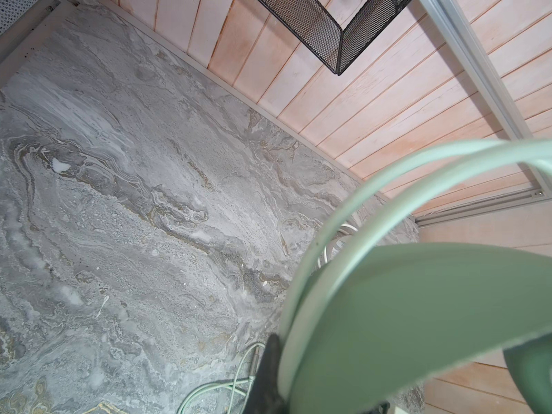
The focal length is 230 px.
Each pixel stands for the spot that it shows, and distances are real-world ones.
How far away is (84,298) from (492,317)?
445 millimetres

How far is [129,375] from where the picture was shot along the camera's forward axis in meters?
0.34

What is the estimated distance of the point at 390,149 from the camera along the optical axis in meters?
0.67

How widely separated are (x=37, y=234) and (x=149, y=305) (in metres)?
0.17

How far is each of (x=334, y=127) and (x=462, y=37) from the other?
309 mm

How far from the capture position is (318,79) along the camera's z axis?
541mm

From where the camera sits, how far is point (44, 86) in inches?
15.04

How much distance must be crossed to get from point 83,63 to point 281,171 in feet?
1.34

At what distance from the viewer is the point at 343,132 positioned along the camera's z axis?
0.65 m

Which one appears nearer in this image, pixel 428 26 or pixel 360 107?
pixel 428 26

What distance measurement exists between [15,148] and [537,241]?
1167mm

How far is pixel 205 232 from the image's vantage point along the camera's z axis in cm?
45.2

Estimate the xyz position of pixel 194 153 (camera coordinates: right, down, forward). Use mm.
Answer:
(-165, -102, 481)

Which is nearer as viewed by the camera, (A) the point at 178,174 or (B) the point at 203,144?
(A) the point at 178,174

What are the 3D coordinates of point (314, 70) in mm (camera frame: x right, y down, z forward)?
(87, -286, 525)

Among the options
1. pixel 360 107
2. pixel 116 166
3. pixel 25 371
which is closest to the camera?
pixel 25 371

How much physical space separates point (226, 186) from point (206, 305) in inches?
8.68

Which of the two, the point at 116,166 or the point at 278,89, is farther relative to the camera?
the point at 278,89

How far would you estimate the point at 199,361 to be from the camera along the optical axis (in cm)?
39.3

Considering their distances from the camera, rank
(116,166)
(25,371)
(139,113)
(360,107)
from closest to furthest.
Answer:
(25,371), (116,166), (139,113), (360,107)

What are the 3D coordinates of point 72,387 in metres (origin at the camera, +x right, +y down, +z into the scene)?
(-0.267, 0.223, 0.311)

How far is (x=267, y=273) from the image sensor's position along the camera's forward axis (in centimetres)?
49.9

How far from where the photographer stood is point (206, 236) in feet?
1.48
